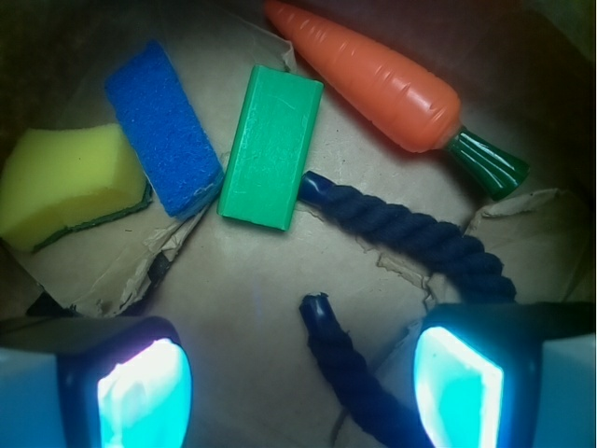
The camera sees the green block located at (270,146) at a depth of 12.1 cm.
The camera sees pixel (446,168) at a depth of 13.6 cm.
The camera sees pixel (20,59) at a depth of 12.8 cm.
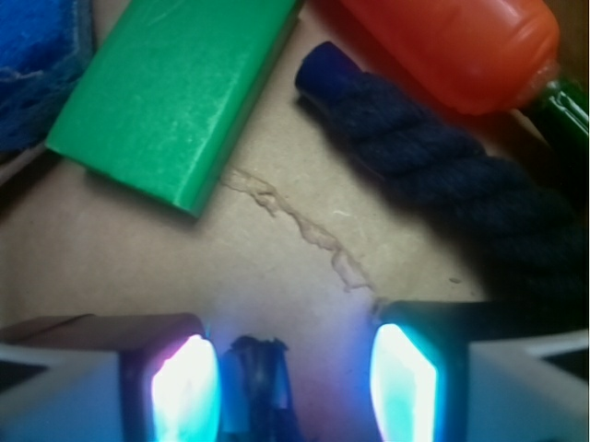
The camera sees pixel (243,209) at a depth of 6.9 cm.
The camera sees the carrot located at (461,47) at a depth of 5.5 cm.
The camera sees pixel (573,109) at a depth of 5.3 cm.
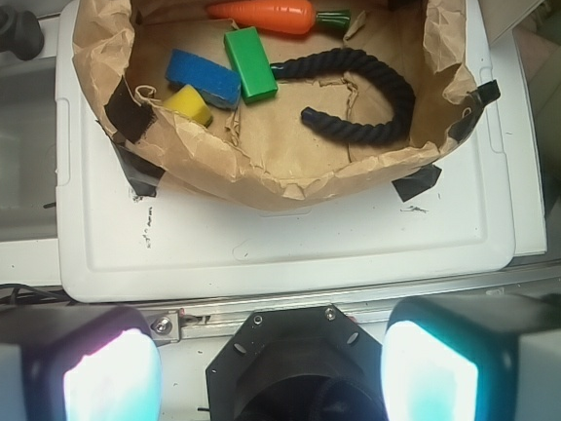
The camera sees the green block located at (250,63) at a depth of 28.0 cm.
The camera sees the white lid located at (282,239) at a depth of 28.7 cm.
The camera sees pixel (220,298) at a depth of 28.1 cm.
